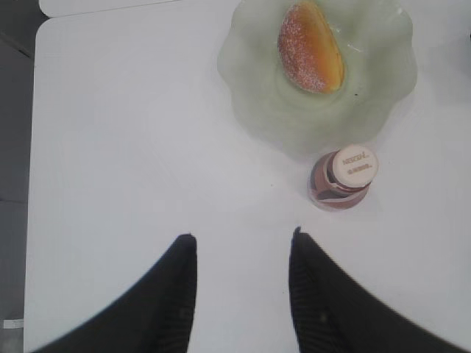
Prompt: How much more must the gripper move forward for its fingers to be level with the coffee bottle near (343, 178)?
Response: ~15.1 cm.

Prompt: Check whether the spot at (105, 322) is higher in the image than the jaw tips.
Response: No.

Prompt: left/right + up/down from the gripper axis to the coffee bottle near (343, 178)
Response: Right by 7.8 cm, down by 3.5 cm.

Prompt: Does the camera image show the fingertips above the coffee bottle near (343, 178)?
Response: No.

